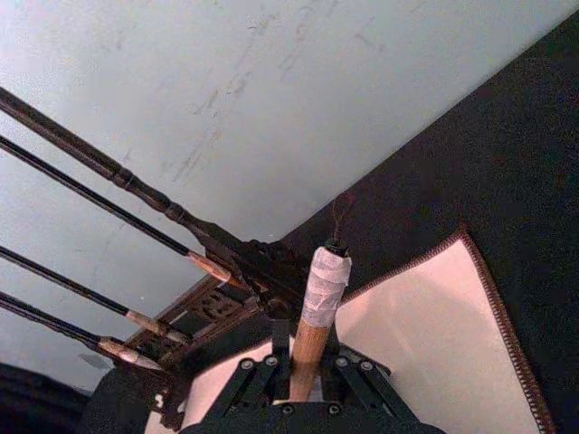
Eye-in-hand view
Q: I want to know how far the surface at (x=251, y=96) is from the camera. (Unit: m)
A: The depth is 0.360 metres.
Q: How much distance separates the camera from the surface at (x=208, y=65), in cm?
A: 34.3 centimetres, roughly.
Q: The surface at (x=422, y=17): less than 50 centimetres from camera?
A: Yes.
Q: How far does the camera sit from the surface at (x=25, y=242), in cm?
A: 54.9 centimetres.
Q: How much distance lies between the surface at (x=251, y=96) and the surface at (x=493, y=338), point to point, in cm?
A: My estimate is 29.3 centimetres.
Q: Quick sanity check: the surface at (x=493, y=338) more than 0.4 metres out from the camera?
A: No.
